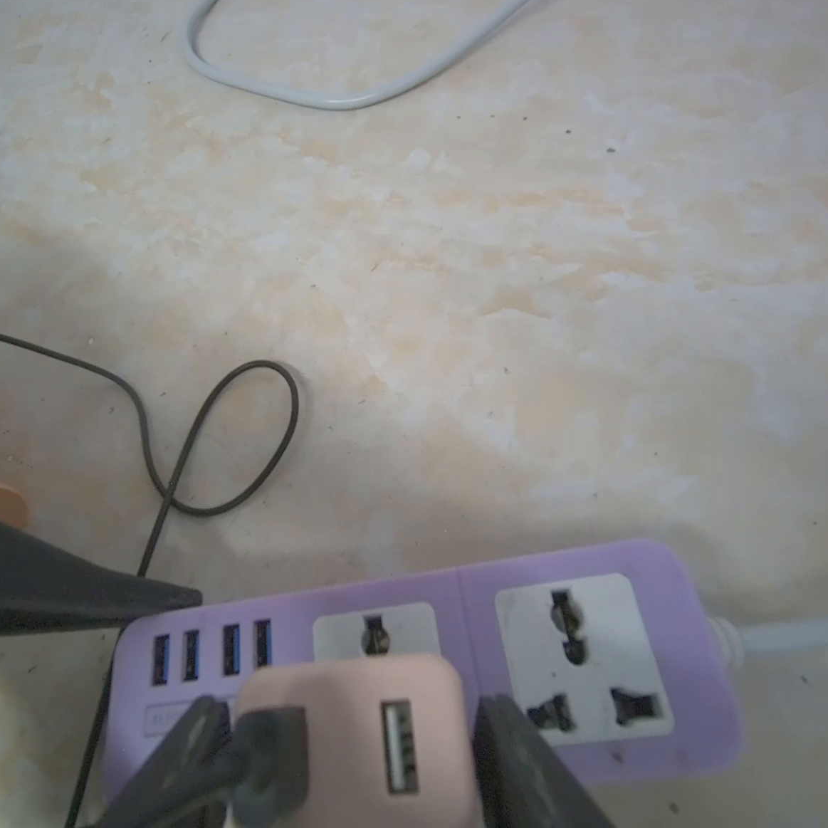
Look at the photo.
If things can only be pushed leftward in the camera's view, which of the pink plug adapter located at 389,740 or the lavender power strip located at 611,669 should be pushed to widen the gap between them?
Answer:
the pink plug adapter
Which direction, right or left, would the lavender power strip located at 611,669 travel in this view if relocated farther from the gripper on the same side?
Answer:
right
